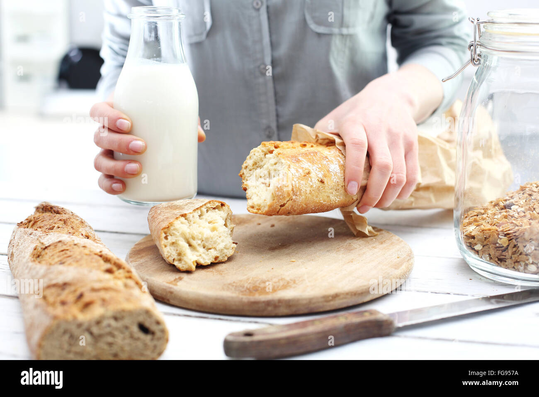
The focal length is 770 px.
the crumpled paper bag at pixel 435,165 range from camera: 80 centimetres.
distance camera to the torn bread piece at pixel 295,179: 67 centimetres.
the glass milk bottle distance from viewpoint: 73 centimetres.
